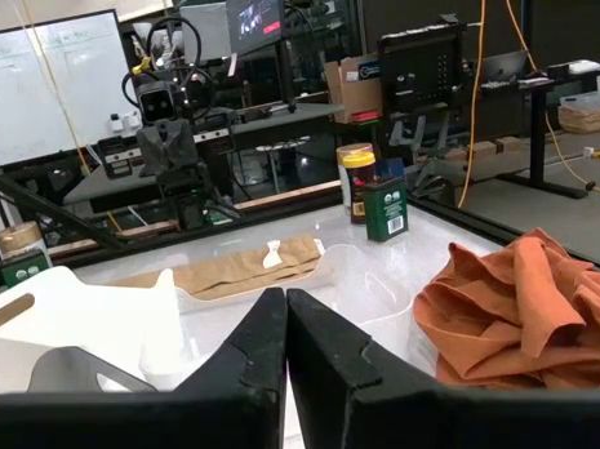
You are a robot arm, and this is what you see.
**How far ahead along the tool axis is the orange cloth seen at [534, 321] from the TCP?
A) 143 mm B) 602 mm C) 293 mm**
A) 143 mm

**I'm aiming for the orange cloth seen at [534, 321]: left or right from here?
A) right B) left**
A) right

